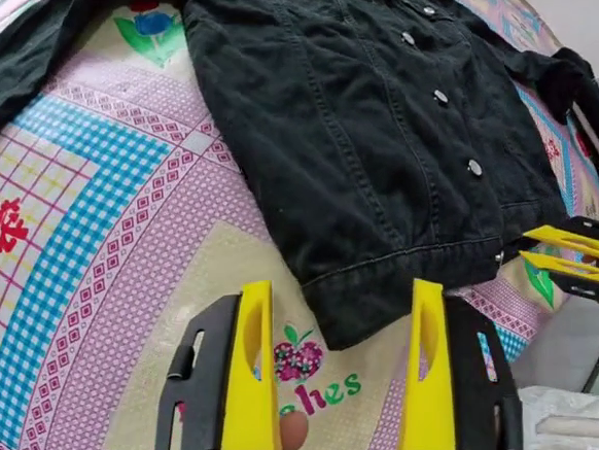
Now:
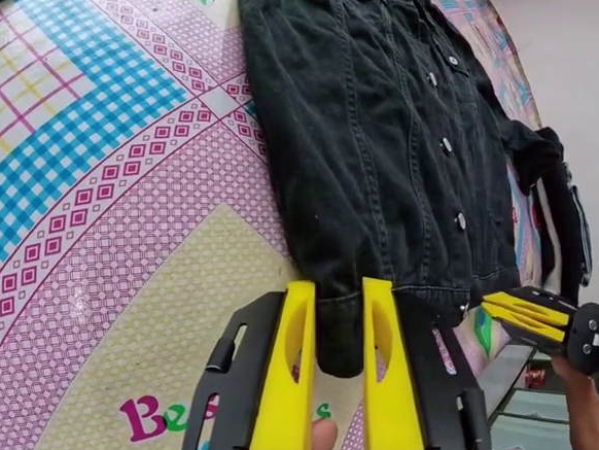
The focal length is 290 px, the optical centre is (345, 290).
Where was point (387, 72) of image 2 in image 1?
[349, 53]
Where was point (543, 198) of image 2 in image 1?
[585, 122]
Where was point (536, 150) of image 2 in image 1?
[557, 74]
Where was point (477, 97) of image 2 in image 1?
[469, 36]
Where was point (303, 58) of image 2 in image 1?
[259, 76]
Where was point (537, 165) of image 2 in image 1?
[565, 89]
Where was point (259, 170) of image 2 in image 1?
[244, 185]
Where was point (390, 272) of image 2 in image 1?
[396, 236]
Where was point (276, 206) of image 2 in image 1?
[261, 210]
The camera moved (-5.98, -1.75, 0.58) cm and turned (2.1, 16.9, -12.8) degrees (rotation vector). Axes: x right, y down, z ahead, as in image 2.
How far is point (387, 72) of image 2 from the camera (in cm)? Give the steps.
Same point in image 1: (349, 53)
Lens distortion: too large to triangulate
Estimated depth ≈ 25.4 cm
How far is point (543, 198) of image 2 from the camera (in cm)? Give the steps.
Same point in image 1: (585, 122)
Lens distortion: too large to triangulate
Estimated depth ≈ 79.1 cm
